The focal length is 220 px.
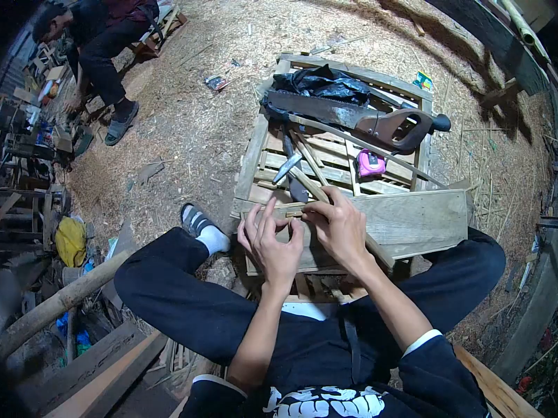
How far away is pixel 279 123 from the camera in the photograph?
440mm

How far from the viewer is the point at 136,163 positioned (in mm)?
875

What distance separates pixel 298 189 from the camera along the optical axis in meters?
0.433

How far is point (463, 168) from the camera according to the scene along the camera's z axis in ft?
2.353

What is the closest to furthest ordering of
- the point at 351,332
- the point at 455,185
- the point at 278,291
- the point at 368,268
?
the point at 368,268 < the point at 278,291 < the point at 351,332 < the point at 455,185

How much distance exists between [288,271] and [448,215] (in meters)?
0.362

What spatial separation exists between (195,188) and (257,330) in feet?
2.233

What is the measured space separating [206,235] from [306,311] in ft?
1.376

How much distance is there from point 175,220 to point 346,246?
770 millimetres

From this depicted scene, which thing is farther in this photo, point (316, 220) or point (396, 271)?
point (396, 271)

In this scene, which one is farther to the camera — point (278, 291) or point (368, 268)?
point (278, 291)

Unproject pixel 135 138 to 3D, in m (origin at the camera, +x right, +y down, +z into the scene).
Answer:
(-0.740, -0.362, 0.884)

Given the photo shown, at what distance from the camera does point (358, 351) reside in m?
0.352

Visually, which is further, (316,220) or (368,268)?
(316,220)

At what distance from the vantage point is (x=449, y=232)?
35.6 cm

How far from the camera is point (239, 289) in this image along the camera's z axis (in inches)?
30.67

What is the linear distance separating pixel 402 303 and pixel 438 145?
80.7cm

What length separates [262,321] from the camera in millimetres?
338

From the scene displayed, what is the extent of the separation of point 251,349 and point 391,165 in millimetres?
468

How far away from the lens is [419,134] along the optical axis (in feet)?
1.204

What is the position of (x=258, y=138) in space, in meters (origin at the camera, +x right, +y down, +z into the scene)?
(-0.043, -0.146, 0.431)

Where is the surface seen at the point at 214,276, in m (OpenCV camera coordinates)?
(-0.257, 0.265, 0.798)

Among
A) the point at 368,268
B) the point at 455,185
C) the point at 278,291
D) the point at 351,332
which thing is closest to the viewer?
the point at 368,268
